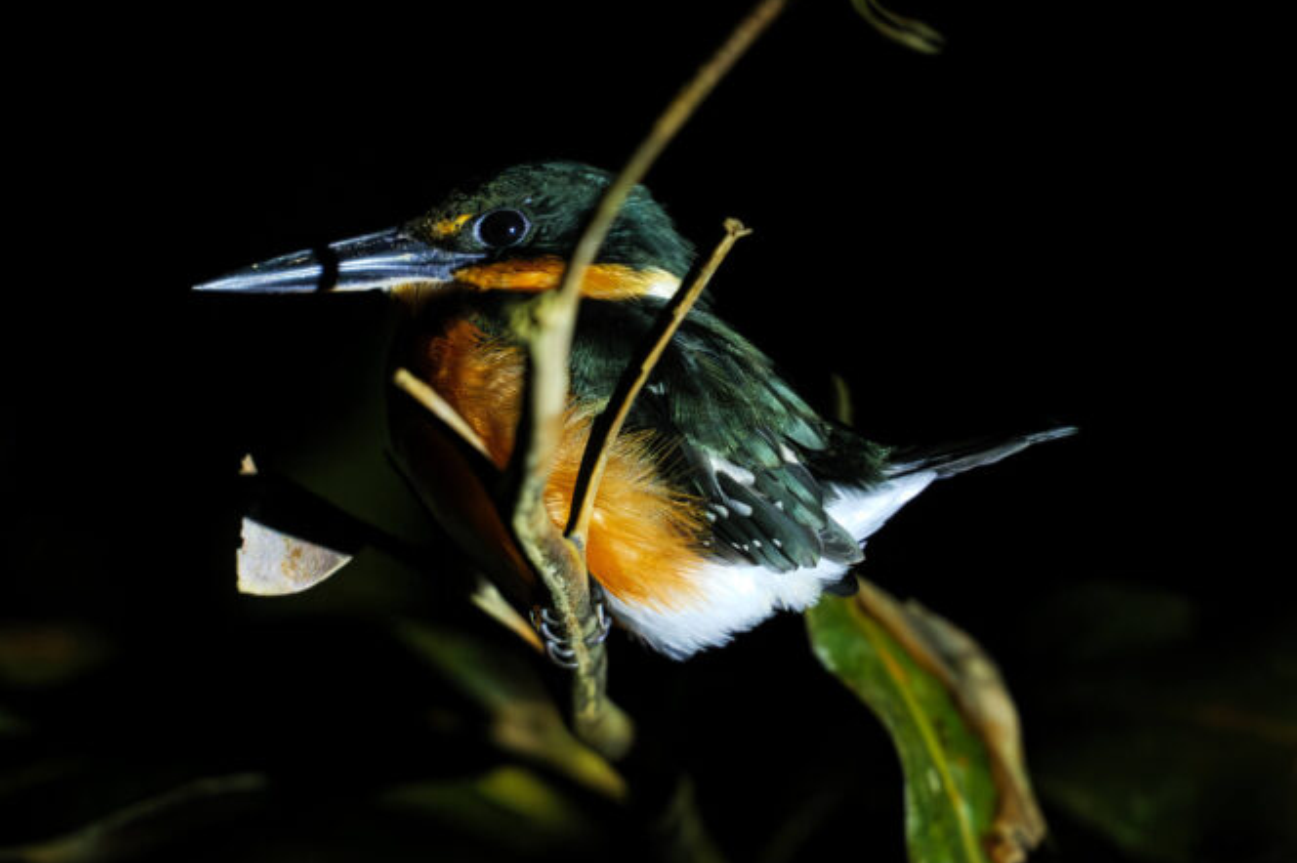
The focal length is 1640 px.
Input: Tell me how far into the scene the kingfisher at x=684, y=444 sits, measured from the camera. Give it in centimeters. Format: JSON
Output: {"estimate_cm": 19.8}
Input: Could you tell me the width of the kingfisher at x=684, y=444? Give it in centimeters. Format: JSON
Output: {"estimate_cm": 4.9}
